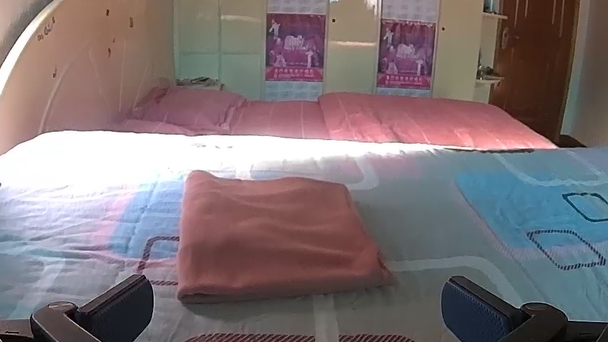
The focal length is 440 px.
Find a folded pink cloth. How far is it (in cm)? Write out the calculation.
Pixel: (273, 238)
Opposite edges: (180, 237), (368, 231)
Size in pixels = sqrt((368 - 180)**2 + (237 - 231)**2) = 188 px
Real size ~ 23.8 cm
Distance from the camera = focal length * real size / size in pixels = 440 * 23.8 / 188 = 55.7 cm
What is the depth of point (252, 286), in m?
0.463
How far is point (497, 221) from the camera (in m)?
0.647
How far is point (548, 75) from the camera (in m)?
3.503
